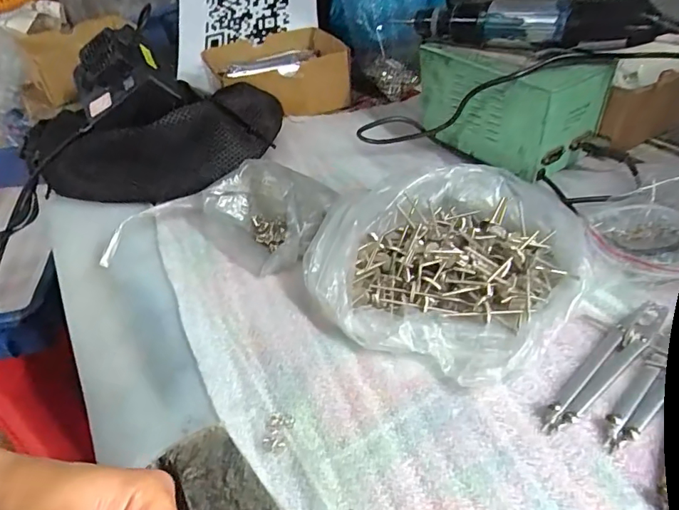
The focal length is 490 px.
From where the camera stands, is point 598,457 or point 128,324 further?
point 128,324

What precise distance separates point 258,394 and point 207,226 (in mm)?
191

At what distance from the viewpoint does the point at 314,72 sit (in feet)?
1.92

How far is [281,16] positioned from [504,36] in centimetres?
34.5

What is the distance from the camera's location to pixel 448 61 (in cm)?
47.7

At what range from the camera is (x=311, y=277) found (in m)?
0.35

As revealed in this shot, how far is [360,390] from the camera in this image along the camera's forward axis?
0.30 metres

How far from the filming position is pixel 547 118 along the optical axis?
1.342 ft

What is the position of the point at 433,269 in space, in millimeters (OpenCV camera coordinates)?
(69, 10, 359)

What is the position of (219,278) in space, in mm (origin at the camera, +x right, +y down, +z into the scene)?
(-96, 19, 392)

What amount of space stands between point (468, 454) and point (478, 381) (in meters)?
0.04

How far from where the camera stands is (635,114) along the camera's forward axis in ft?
1.70

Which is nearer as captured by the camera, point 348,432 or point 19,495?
point 19,495

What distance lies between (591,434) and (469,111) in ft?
1.02

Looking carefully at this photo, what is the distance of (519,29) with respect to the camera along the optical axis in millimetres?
444

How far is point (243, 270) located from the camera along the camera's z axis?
40.0cm

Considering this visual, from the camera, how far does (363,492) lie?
0.843 feet

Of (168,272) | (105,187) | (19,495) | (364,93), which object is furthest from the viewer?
(364,93)

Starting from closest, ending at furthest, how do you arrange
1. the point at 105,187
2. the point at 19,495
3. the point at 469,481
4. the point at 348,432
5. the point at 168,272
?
1. the point at 19,495
2. the point at 469,481
3. the point at 348,432
4. the point at 168,272
5. the point at 105,187

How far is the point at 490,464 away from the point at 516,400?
0.05 meters

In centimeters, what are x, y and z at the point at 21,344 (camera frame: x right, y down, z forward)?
(-33.9, 9.5, 51.5)

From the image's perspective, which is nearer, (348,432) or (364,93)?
(348,432)

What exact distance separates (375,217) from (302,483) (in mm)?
209
